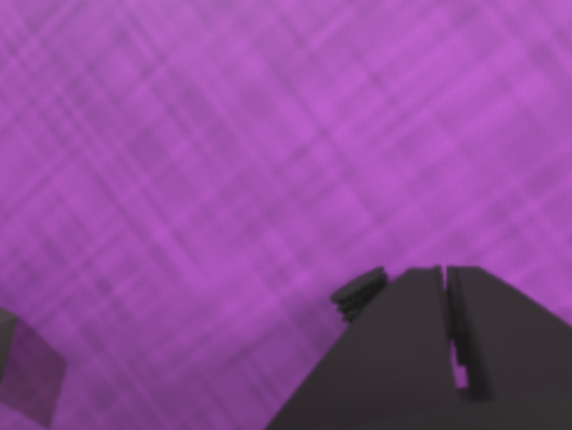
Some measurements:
Of pixel (43,262) and pixel (563,89), which lies nearer to the camera? -> pixel (563,89)
Estimate how far pixel (259,115) lies from pixel (563,89) in the physical scene. Answer in cm. Digits only. -> 7.7
Distance of pixel (58,238) from the lens, in cm? Digits only. -> 21.5
